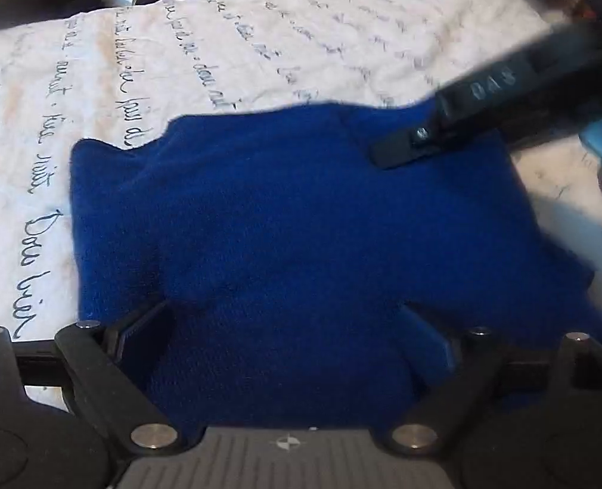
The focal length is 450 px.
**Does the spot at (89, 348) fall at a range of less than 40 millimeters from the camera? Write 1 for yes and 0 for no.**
0

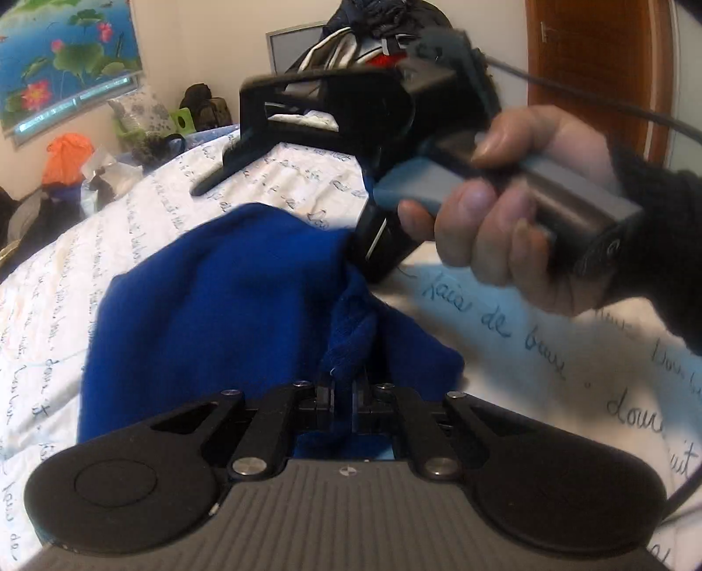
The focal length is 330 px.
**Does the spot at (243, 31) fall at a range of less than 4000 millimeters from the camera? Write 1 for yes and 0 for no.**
1

